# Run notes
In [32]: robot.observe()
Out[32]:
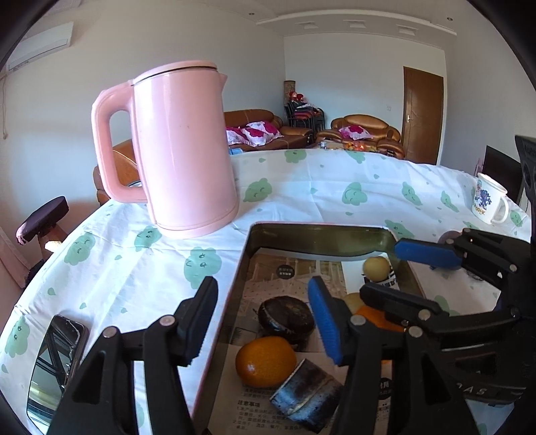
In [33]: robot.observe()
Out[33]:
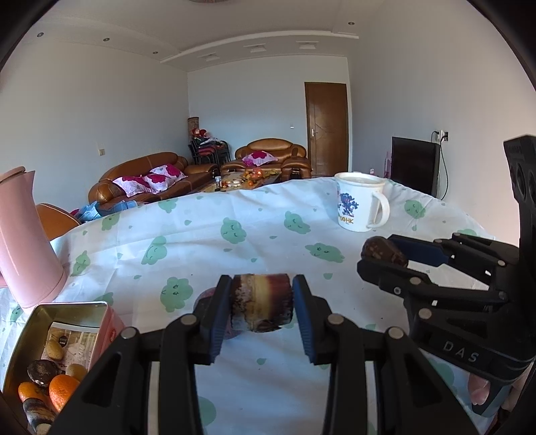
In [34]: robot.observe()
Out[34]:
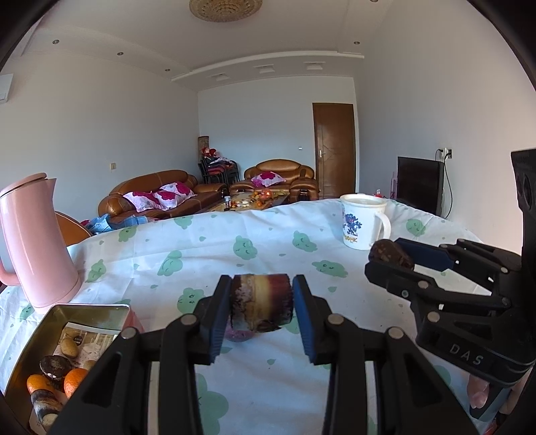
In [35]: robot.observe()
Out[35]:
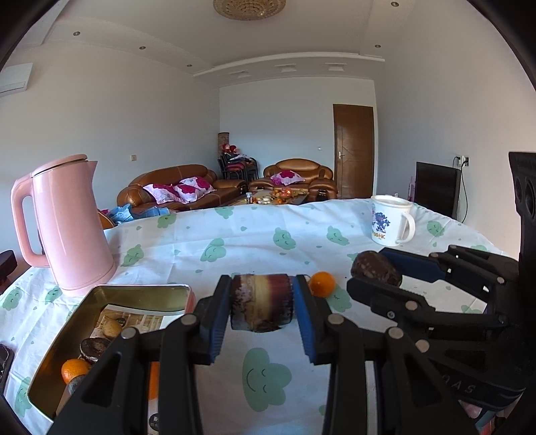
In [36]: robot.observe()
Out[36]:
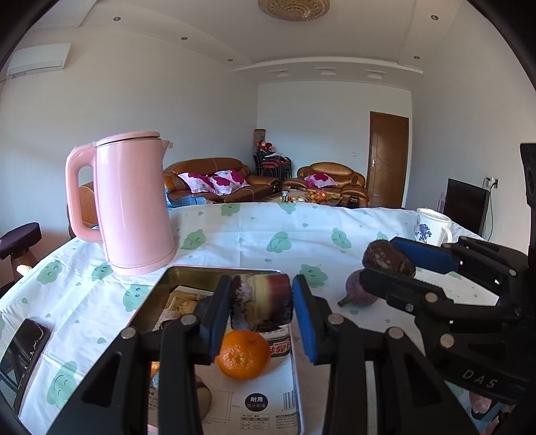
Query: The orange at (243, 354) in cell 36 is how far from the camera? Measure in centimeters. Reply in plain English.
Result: The depth is 14 centimeters.
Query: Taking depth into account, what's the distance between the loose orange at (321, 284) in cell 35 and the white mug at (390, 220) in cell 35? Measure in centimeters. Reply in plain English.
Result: Straight line: 24 centimeters.
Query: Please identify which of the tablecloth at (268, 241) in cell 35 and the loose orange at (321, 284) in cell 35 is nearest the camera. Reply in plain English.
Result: The loose orange, I think.
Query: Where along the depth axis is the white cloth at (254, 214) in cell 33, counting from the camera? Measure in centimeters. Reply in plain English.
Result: About 39 centimeters.
